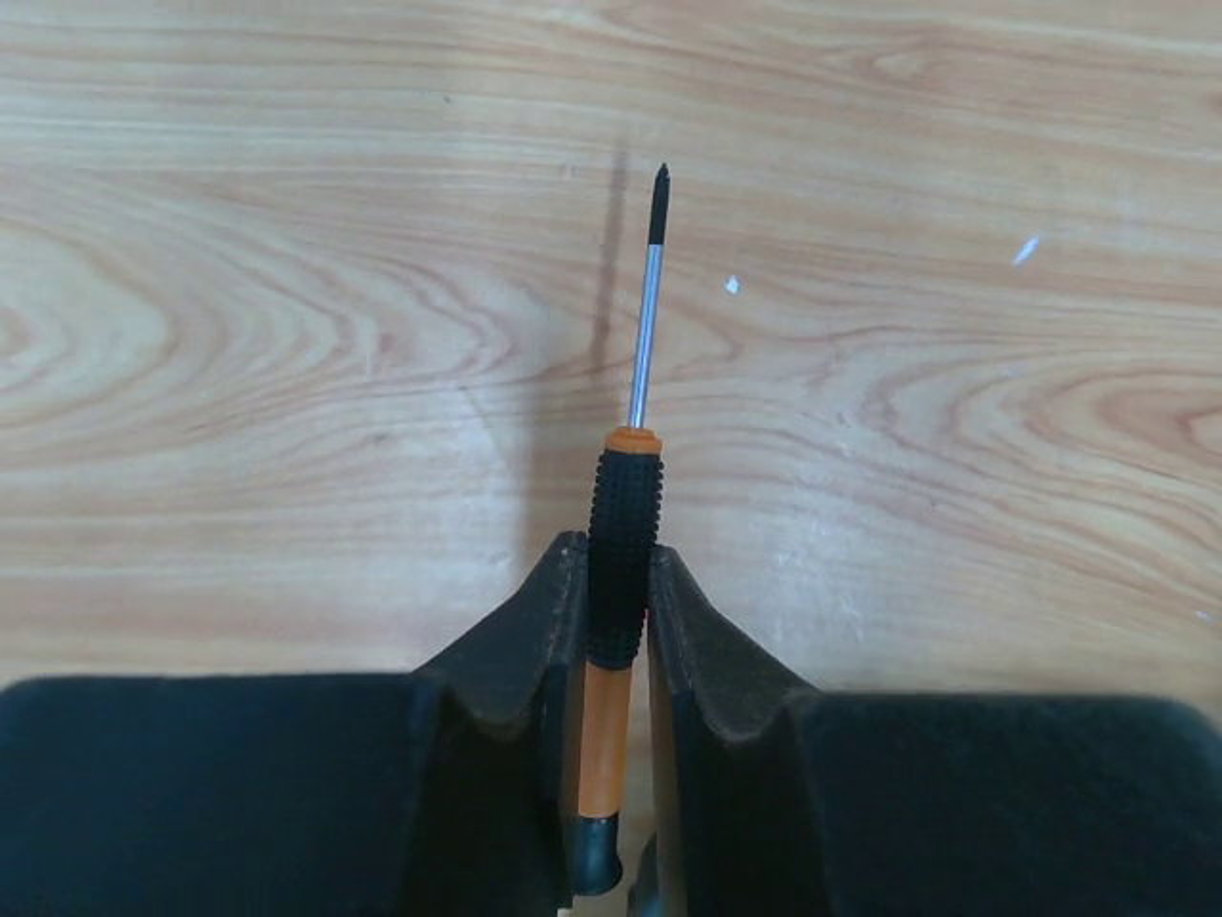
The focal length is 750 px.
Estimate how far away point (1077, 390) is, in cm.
16.7
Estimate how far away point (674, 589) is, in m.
0.115
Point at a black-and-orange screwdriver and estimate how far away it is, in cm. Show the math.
Position in the image: (625, 511)
Edge pixels: (591, 526), (655, 533)
Size in the image = sqrt((655 - 591)**2 + (533 - 526)**2) = 64 px
Real size ~ 1.2 cm
Distance from the camera = focal length * real size / size in the image = 750 * 1.2 / 64 = 14.1 cm
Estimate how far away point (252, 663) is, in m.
0.173
